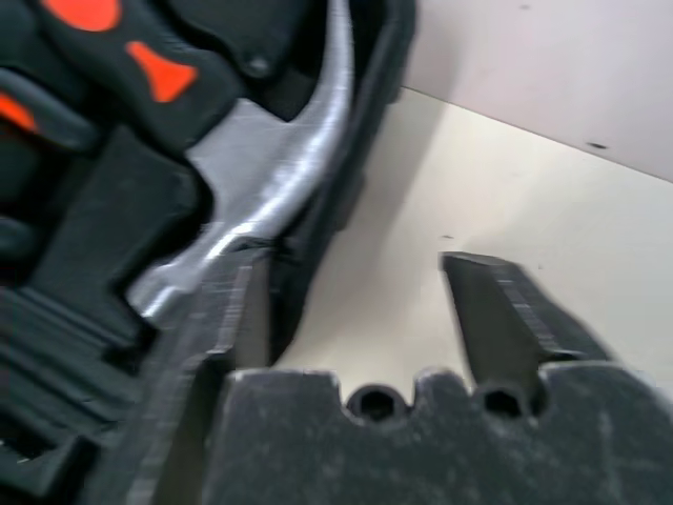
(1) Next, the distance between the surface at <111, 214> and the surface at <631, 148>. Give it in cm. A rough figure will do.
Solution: ~15cm
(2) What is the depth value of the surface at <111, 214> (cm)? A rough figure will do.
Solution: ~11cm
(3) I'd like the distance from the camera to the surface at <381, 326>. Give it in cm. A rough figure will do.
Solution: ~12cm
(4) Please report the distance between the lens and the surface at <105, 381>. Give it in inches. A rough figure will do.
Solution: ~4in
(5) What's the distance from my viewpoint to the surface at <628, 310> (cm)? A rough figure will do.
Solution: ~11cm
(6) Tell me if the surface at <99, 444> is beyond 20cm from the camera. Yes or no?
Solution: no
